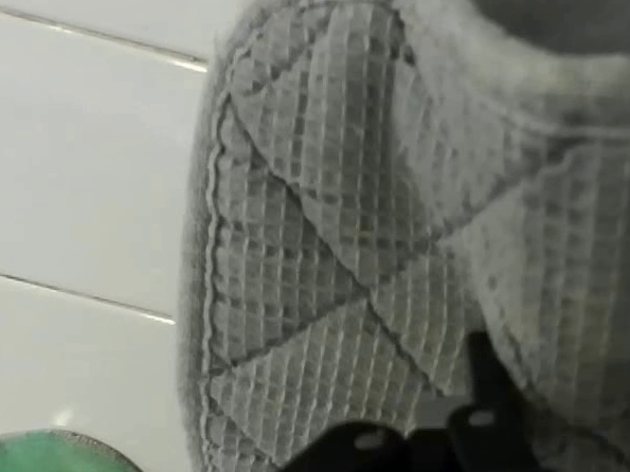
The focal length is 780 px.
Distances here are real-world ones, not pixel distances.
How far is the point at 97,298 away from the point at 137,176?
6.4 cm

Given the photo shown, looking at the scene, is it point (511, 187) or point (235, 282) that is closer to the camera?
point (511, 187)

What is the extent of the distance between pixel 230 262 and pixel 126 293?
0.180m

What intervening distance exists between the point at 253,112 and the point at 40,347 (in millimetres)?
249

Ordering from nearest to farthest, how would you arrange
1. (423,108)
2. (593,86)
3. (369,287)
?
(593,86), (423,108), (369,287)

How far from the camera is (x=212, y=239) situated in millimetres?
162

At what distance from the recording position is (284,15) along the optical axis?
13.6 centimetres

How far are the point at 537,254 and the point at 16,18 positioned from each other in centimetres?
22.5

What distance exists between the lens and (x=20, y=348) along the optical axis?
1.189 ft

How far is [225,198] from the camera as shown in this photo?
6.15 inches

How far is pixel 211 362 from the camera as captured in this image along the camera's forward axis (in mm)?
177

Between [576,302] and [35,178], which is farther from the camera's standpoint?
[35,178]

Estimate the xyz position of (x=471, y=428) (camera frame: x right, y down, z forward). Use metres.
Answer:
(0.025, 0.031, 0.120)

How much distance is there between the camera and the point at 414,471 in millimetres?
118

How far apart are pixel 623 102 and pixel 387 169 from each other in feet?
0.163

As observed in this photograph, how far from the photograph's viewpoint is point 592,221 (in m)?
0.113

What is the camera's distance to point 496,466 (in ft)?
0.344

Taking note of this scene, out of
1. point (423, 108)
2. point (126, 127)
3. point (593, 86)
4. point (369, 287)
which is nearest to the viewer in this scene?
point (593, 86)

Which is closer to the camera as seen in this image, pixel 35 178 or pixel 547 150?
pixel 547 150

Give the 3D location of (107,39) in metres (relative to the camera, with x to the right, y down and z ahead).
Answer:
(-0.068, -0.066, 0.280)

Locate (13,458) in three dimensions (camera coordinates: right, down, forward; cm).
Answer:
(-14.4, 10.8, 39.3)

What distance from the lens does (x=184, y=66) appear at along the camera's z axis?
0.277m

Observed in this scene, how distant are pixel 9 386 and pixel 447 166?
30.5 cm
